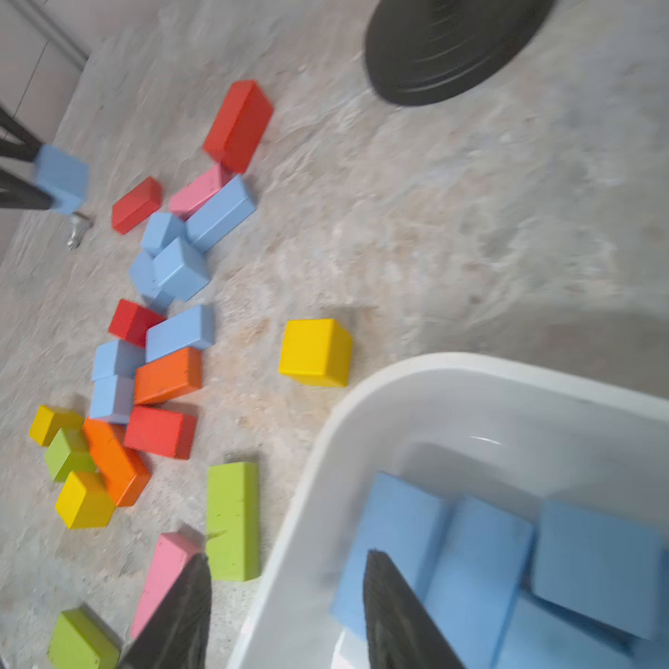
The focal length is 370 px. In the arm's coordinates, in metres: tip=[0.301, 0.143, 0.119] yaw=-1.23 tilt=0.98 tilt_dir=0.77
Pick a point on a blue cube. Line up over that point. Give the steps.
Blue cube: pixel (599, 556)
Spot straight below the gripper: (408, 547)
Gap right in the picture ≈ 0.071 m
Gap up in the picture ≈ 0.002 m
Picture right, in the arm's axes = (cos(yaw), sin(yaw)) = (cos(-1.23), sin(-1.23)) = (0.334, -0.942)
Picture up, in the arm's axes = (-sin(yaw), cos(yaw)) = (0.942, 0.334)
Move = gap right · picture right + gap up · picture up = 0.071 · (0.334, -0.942) + 0.002 · (0.942, 0.334) = (0.026, -0.066) m
Goal = tip + move = (0.301, 0.143) + (0.026, -0.066) = (0.327, 0.077) m
Length of the move = √(0.026² + (-0.066)²) = 0.071 m
Lined up already (within 0.02 m)? 0.071 ≥ 0.02, so no
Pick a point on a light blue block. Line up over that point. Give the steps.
Light blue block: pixel (405, 514)
Spot straight below the gripper: (408, 547)
Gap right in the picture ≈ 0.009 m
Gap up in the picture ≈ 0.014 m
Picture right, in the arm's axes = (cos(yaw), sin(yaw)) = (cos(-1.23), sin(-1.23)) = (0.334, -0.942)
Picture up, in the arm's axes = (-sin(yaw), cos(yaw)) = (0.942, 0.334)
Move = gap right · picture right + gap up · picture up = 0.009 · (0.334, -0.942) + 0.014 · (0.942, 0.334) = (0.016, -0.004) m
Goal = tip + move = (0.301, 0.143) + (0.016, -0.004) = (0.317, 0.139) m
Length of the move = √(0.016² + (-0.004)²) = 0.016 m
Lined up already (within 0.02 m)? 0.016 < 0.02, so yes
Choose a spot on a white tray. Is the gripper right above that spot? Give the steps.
White tray: pixel (509, 433)
Spot straight below the gripper: (408, 547)
Gap right in the picture ≈ 0.052 m
Gap up in the picture ≈ 0.044 m
Picture right, in the arm's axes = (cos(yaw), sin(yaw)) = (cos(-1.23), sin(-1.23)) = (0.334, -0.942)
Picture up, in the arm's axes = (-sin(yaw), cos(yaw)) = (0.942, 0.334)
Move = gap right · picture right + gap up · picture up = 0.052 · (0.334, -0.942) + 0.044 · (0.942, 0.334) = (0.059, -0.034) m
Goal = tip + move = (0.301, 0.143) + (0.059, -0.034) = (0.360, 0.109) m
Length of the move = √(0.059² + (-0.034)²) = 0.068 m
Lined up (within 0.02 m)? 0.068 ≥ 0.02, so no
